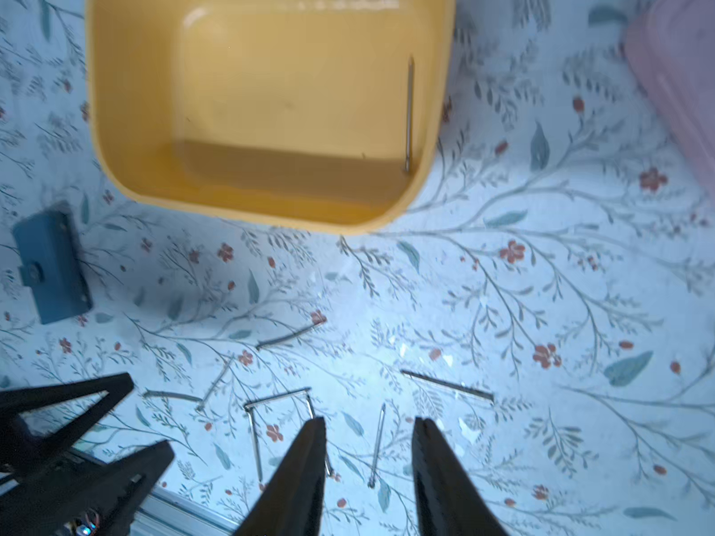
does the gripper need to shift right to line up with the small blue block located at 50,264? nope
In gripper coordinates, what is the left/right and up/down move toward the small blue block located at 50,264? Left: 13.4 inches, down: 2.1 inches.
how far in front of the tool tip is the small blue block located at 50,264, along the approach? About 8.4 inches.
